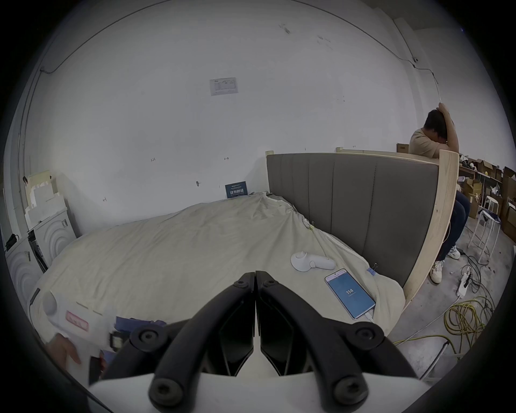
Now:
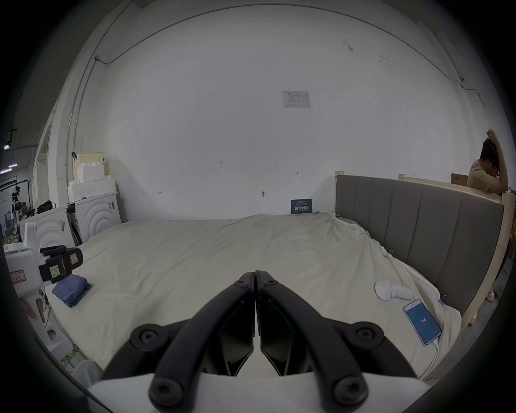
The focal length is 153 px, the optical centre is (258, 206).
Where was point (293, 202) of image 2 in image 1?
[227, 187]
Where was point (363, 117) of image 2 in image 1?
[294, 97]
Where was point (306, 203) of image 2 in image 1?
[241, 186]
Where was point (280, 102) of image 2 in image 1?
[207, 91]
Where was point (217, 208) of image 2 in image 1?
[157, 204]
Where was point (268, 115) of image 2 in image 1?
[195, 106]
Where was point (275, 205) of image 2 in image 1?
[210, 192]
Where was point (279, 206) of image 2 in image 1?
[215, 193]
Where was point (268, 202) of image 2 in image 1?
[203, 190]
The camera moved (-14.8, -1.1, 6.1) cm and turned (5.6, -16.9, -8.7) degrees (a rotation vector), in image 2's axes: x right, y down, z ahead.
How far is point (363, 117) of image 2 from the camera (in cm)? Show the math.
In image 1: (294, 97)
Lens distortion: too large to triangulate
Depth by eye ≈ 102.7 cm
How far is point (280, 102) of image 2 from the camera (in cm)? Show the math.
In image 1: (207, 91)
Lens distortion: too large to triangulate
Depth by eye ≈ 105.8 cm
